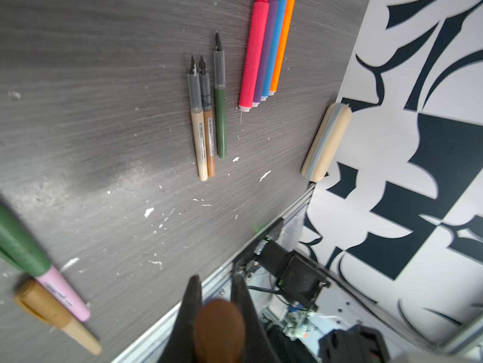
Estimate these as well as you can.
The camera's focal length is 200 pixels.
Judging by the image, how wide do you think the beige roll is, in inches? 2.3
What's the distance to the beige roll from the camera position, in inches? 18.4
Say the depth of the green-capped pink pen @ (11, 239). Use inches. 4.9
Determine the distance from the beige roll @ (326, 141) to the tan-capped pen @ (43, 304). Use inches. 20.7
